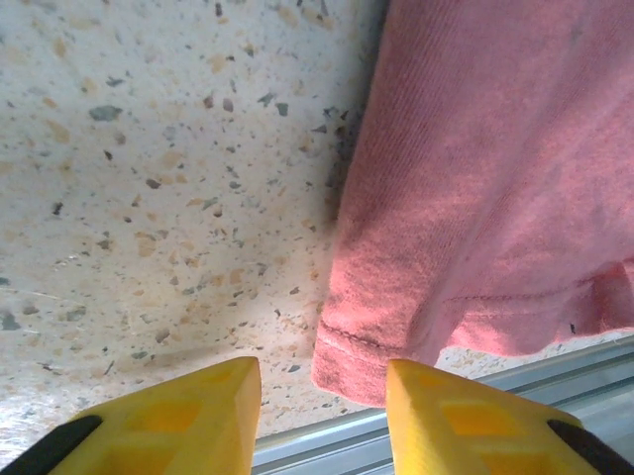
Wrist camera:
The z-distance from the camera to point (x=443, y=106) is 7.1 centimetres.
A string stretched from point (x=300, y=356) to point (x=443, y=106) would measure 7.8 centimetres.
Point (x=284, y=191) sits 8.1 centimetres from the camera.
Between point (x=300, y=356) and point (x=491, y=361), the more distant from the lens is point (x=491, y=361).
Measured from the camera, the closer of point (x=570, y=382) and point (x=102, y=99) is point (x=102, y=99).
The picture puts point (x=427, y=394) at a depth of 7.1 centimetres.
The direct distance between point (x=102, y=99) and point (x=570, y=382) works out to 24.1 centimetres.
